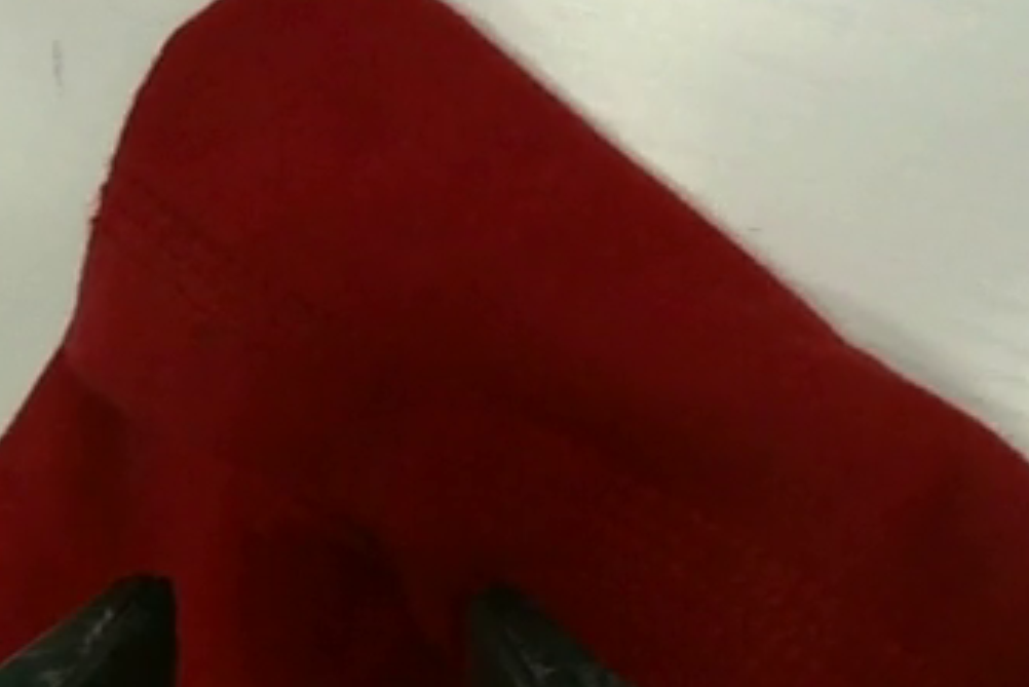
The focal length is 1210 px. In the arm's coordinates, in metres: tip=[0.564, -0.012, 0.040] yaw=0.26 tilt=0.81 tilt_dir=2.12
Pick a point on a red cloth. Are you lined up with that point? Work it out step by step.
Red cloth: pixel (405, 352)
Spot straight below the gripper: (334, 578)
Error right in the image ≈ 0.011 m
Error up in the image ≈ 0.029 m
Image right, in the arm's axes = (cos(yaw), sin(yaw)) = (cos(0.26), sin(0.26)) = (0.966, 0.257)
Image up, in the arm's axes = (-sin(yaw), cos(yaw)) = (-0.257, 0.966)
Move = error right * image right + error up * image up = 0.011 * (0.966, 0.257) + 0.029 * (-0.257, 0.966) = (0.003, 0.031) m
Goal = tip + move = (0.564, -0.012) + (0.003, 0.031) = (0.567, 0.019) m
Length of the move = sqrt(0.003^2 + 0.031^2) = 0.031 m
Lined up (within 0.02 m)? 0.031 >= 0.02, so no
